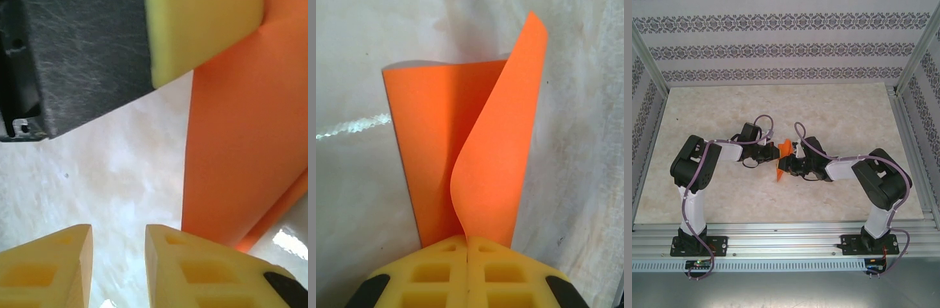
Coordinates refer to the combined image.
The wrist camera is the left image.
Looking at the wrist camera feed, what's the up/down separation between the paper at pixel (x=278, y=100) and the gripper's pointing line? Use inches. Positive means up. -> +1.4
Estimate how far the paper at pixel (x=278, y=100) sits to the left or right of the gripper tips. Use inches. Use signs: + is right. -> +1.9
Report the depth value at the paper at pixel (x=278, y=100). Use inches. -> 3.7
